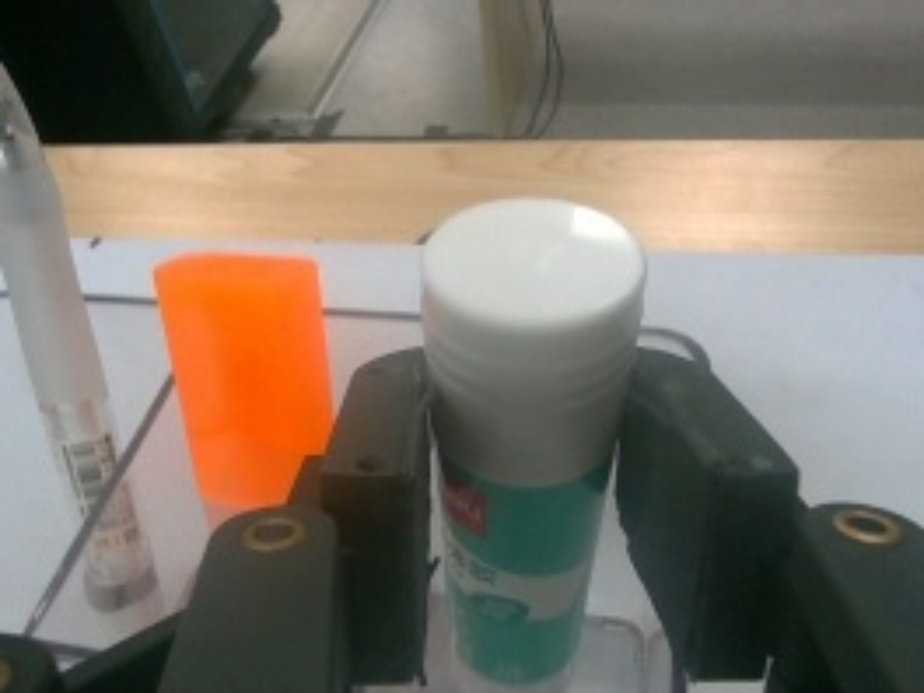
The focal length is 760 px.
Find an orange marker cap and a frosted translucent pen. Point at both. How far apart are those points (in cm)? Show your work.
Orange marker cap: pixel (243, 376), depth ≈ 11.3 cm
Frosted translucent pen: pixel (47, 316), depth ≈ 12.3 cm
Offset in the image plane ≈ 3.7 cm
Depth offset = 12.3 − 11.3 = 1.0 cm
Total distance = √(offset in the image plane² + depth offset²) = √(3.7² + 1.0²) = 3.8 cm
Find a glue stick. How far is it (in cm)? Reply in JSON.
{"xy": [530, 421], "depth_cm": 9.1}
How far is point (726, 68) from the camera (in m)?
1.562
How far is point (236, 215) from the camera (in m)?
0.352
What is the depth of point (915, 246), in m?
0.291
